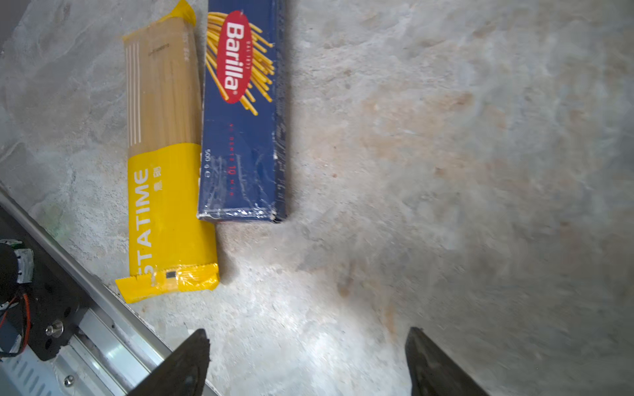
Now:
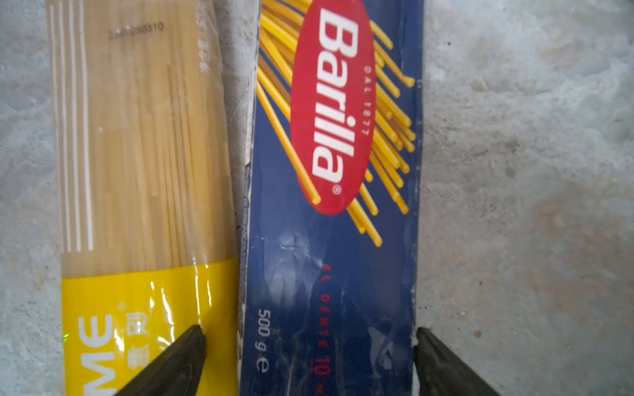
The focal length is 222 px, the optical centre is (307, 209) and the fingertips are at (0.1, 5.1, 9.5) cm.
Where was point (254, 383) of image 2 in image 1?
[204, 183]
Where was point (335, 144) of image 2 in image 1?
[234, 74]
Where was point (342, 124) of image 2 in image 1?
[237, 66]
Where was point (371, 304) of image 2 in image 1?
[253, 139]
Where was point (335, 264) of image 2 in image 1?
[235, 123]
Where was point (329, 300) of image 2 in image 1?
[233, 139]
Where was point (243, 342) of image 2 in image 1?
[201, 168]
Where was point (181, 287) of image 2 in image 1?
[177, 153]
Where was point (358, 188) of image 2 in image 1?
[244, 91]
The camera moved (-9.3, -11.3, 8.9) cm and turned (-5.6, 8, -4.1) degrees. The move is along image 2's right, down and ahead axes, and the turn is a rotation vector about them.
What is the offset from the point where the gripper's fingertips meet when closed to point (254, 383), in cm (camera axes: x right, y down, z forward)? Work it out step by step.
In image 1: (204, 183)
Lens distortion: small
Corrected for the turn = (204, 183) rotated by (5.6, -8, 4.1) degrees = (164, 148)
Parallax in y = 148 - 383 = -235 px
Pixels from centre = 148 - 209 = -61 px
Depth = (focal length · move down - pixels from centre · move ahead) / parallax = (222 · (-11.3) - (-61) · 8.9) / (-235) = (-2508.6 - (-542.9)) / (-235) = -1965.7 / (-235) = 8.4 cm
Right of the camera ≈ -2.0 cm
Down from the camera ≈ 6.1 cm
Offset = (right, down, depth) - fingertips = (-2.0, 6.1, 8.4) - (0.1, 5.1, 9.5) = (-2.1, 1.0, -1.1) cm
Between the fingers? maybe
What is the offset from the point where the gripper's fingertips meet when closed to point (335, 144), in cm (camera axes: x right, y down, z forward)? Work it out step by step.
In image 1: (234, 74)
Lens distortion: small
Corrected for the turn = (234, 74) rotated by (5.6, -8, 4.1) degrees = (203, 26)
Parallax in x = 203 - 335 = -132 px
Pixels from centre = 203 - 307 = -104 px
Depth = (focal length · move right - pixels from centre · move ahead) / parallax = (222 · (-9.3) - (-104) · 8.9) / (-132) = (-2064.6 - (-925.6)) / (-132) = -1139 / (-132) = 8.6 cm
Right of the camera = (x - centre x) · depth / focal length = (335 - 307) · 8.6 / 222 = 1.1 cm
Down from the camera = (y - centre y) · depth / focal length = (144 - 209) · 8.6 / 222 = -2.5 cm
Offset = (right, down, depth) - fingertips = (1.1, -2.5, 8.6) - (0.1, 5.1, 9.5) = (1.0, -7.6, -0.9) cm
Between the fingers? no
